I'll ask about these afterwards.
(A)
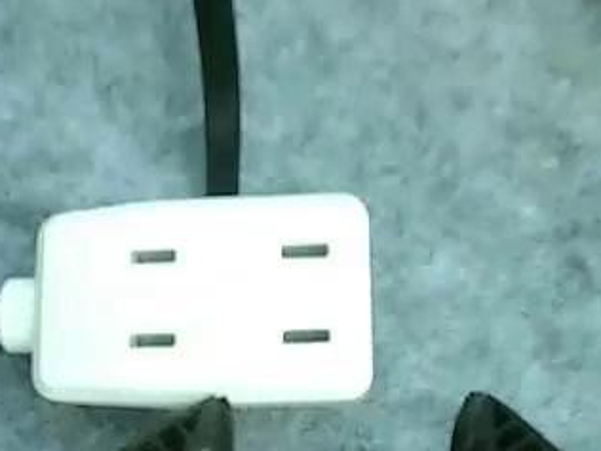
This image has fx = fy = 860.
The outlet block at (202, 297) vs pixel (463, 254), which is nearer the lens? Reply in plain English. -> The outlet block at (202, 297).
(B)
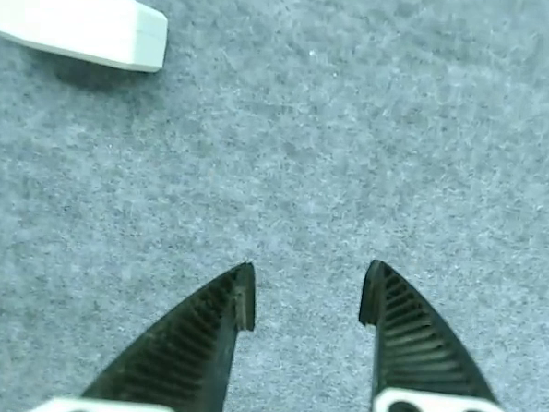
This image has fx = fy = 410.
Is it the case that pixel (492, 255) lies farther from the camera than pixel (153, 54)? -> yes
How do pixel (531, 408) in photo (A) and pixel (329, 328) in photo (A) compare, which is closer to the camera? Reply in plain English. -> It's pixel (329, 328) in photo (A).
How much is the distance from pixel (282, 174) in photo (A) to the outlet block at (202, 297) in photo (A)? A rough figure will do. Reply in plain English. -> Looks like 3 centimeters.
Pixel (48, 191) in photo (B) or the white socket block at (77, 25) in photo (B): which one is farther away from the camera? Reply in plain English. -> Pixel (48, 191) in photo (B) sits farther back.
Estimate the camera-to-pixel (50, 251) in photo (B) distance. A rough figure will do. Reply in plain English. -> I'd say 19 centimeters.
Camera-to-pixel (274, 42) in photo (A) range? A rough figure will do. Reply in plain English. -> Close to 14 centimeters.
